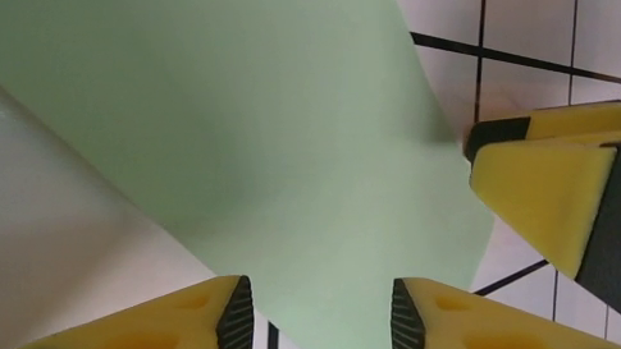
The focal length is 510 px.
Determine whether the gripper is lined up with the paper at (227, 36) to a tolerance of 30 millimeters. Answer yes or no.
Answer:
no
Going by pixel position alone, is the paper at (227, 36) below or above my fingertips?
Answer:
above
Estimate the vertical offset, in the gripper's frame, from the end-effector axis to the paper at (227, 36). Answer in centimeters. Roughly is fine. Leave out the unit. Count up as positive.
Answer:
4
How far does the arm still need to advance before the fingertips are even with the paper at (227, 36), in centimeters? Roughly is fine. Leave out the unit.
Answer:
4
